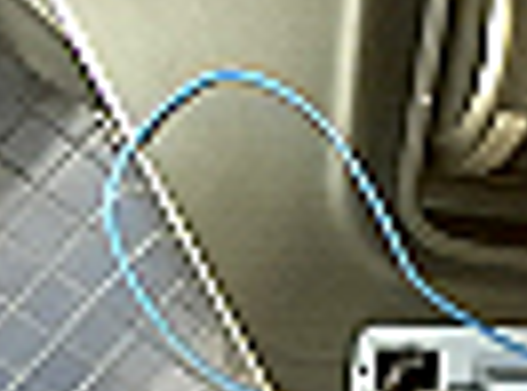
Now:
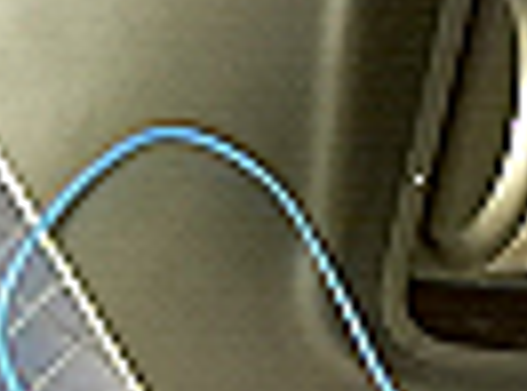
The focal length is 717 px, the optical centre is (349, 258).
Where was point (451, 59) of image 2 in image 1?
[445, 2]
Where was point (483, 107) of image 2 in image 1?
[470, 34]
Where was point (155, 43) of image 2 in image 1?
[221, 4]
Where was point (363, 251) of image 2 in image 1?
[382, 163]
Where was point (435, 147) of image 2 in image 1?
[436, 68]
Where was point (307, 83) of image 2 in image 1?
[334, 33]
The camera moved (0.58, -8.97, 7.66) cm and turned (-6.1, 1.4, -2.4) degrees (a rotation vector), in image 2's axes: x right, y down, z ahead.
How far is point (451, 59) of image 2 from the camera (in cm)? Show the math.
Match in image 1: (445, 2)
Lens distortion: small
Without the rotation = (445, 2) rotated by (6.1, -1.4, 2.4) degrees = (444, -83)
Parallax in y = -83 − 59 = -142 px
Pixels from centre = -83 − 258 = -341 px
Depth = (focal length × move down − pixels from centre × move ahead) / parallax = (717 × (-8.97) − (-341) × 7.66) / (-142) = (-6431.49 − (-2612.06)) / (-142) = -3819.43 / (-142) = 26.9 cm
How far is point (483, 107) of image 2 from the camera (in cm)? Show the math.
Match in image 1: (470, 34)
Lens distortion: small
Without the rotation = (470, 34) rotated by (6.1, -1.4, 2.4) degrees = (468, -47)
Parallax in y = -47 − 107 = -154 px
Pixels from centre = -47 − 258 = -305 px
Depth = (focal length × move down − pixels from centre × move ahead) / parallax = (717 × (-8.97) − (-305) × 7.66) / (-154) = (-6431.49 − (-2336.3)) / (-154) = -4095.19 / (-154) = 26.6 cm
